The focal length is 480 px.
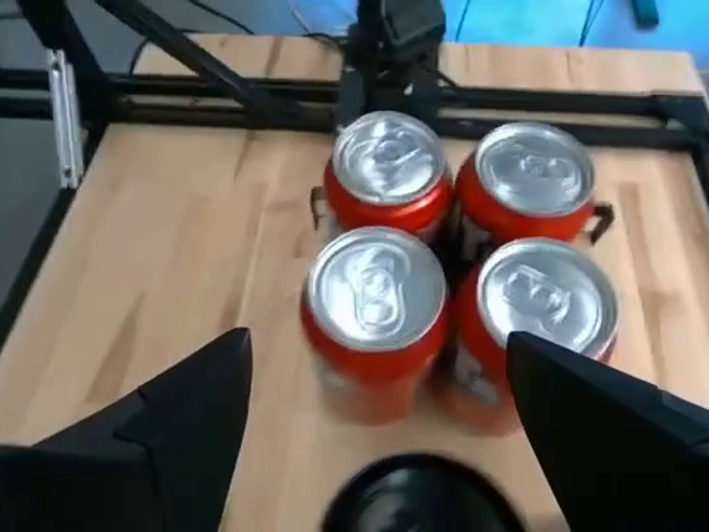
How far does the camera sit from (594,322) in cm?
18.2

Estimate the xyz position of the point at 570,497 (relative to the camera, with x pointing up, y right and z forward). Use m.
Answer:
(-0.040, 0.037, 0.083)

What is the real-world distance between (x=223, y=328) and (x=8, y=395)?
8.22 inches

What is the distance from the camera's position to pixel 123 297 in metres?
0.49

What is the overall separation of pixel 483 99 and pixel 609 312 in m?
0.49

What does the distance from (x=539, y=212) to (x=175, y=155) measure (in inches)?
19.71

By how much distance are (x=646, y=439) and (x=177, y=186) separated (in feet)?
1.87

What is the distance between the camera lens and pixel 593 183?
8.48 inches

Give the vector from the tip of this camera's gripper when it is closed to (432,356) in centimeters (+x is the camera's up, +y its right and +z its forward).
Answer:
(-1.8, 2.3, 8.4)

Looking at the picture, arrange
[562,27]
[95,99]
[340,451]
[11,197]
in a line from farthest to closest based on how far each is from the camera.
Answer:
[562,27]
[11,197]
[95,99]
[340,451]

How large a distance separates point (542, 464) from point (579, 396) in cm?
2.1

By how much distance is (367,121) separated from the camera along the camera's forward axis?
235mm

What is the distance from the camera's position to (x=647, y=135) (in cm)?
57.3

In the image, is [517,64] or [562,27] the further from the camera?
[562,27]

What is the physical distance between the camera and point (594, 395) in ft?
0.25

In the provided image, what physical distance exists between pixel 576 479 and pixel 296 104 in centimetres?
57.2

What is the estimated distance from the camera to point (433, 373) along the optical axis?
9.84 inches

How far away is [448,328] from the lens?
197mm

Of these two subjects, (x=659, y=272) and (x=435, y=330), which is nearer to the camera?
(x=435, y=330)

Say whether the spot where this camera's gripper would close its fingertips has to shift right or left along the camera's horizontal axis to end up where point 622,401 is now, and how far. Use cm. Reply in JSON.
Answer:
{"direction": "right", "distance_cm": 3.1}

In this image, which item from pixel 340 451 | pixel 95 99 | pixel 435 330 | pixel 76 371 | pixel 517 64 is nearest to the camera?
pixel 435 330

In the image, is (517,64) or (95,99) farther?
(517,64)

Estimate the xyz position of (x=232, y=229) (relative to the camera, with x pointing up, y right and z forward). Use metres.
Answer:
(0.040, -0.136, 0.533)

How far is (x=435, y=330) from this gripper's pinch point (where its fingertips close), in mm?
80

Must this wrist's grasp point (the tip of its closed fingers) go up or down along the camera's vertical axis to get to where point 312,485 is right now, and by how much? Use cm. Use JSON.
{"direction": "down", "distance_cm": 16.5}

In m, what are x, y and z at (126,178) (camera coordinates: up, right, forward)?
(0.106, -0.277, 0.573)

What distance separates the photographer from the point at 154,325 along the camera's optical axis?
1.559ft
